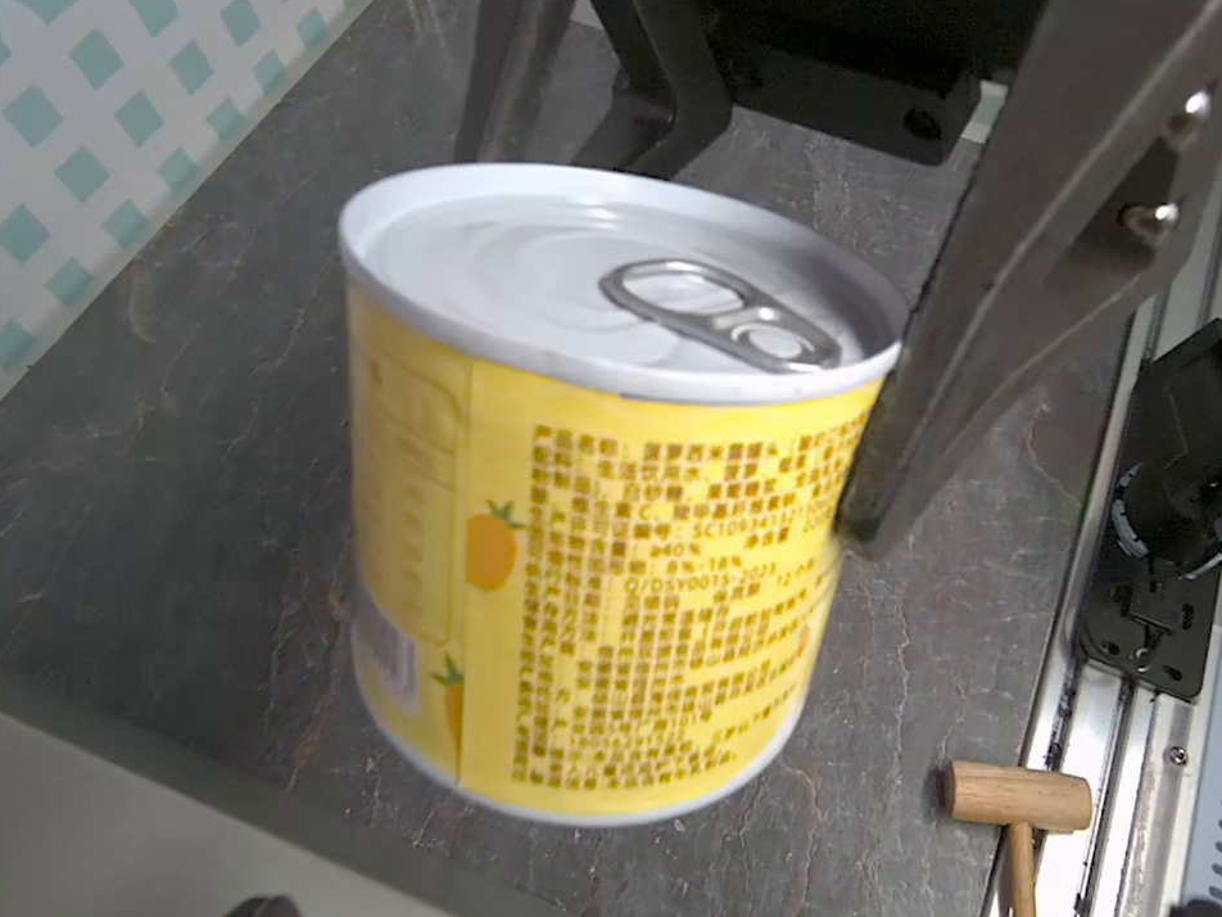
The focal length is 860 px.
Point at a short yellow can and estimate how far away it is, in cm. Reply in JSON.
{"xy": [594, 673], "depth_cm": 10.0}
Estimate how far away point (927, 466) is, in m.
0.11
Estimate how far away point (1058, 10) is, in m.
0.10
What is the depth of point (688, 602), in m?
0.10
